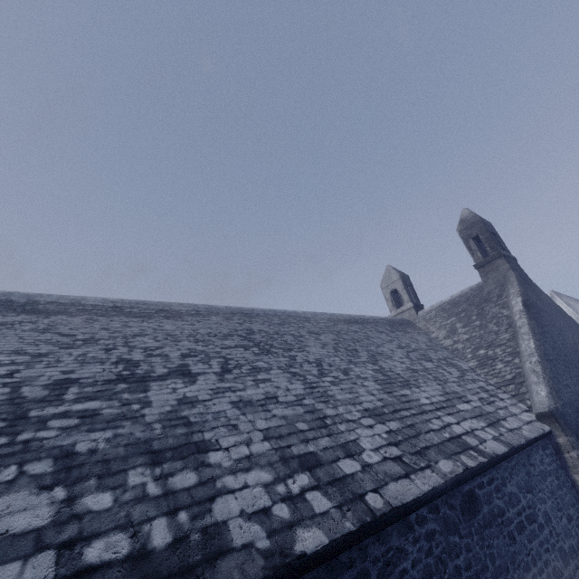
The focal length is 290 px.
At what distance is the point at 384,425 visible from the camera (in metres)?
5.74

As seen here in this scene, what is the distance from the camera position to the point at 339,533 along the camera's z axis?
130 inches

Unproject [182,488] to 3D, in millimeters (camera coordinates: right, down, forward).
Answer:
(-1266, 2357, 3420)

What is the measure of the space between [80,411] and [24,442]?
0.76 meters

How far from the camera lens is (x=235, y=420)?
15.9 feet

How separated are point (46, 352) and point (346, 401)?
6.29 metres

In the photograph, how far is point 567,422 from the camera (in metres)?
7.54

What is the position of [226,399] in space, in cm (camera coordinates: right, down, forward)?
(-117, 204, 538)

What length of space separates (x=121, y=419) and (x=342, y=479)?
3.35 m

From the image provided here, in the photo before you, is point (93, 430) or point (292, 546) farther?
point (93, 430)

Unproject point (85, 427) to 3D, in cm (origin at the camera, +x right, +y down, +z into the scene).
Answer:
(-283, 191, 401)

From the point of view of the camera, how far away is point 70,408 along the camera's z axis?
434cm

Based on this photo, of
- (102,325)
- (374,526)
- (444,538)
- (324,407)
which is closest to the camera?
(374,526)

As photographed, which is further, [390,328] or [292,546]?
[390,328]

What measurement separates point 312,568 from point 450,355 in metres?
11.2

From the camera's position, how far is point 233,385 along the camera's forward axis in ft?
19.4

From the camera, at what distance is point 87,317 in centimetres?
814

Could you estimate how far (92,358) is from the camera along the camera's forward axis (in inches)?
234

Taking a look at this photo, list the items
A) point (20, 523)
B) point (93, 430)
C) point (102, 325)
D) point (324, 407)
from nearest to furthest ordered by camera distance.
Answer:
1. point (20, 523)
2. point (93, 430)
3. point (324, 407)
4. point (102, 325)

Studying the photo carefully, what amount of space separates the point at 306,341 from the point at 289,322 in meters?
2.23

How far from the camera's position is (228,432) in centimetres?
452

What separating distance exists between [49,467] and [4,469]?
1.36ft

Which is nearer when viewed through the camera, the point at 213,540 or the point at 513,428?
the point at 213,540
